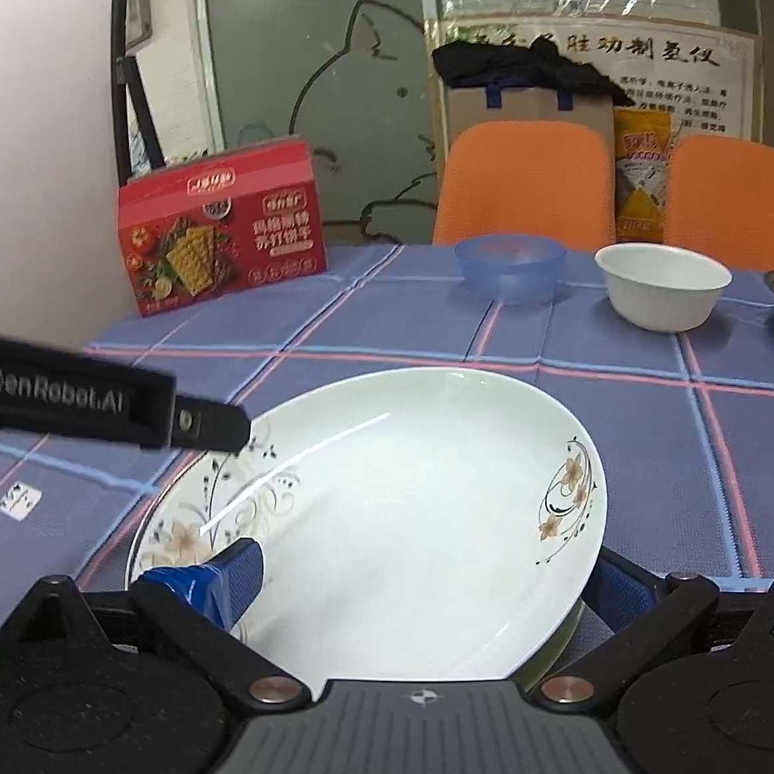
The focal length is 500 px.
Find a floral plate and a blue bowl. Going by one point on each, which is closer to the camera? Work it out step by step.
Floral plate: at (399, 522), depth: about 18.2 cm
Blue bowl: at (510, 268), depth: about 38.3 cm
Depths: 18.2 < 38.3
Answer: floral plate
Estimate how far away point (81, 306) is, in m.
0.596
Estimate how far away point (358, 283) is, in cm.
48.7
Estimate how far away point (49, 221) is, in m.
0.499
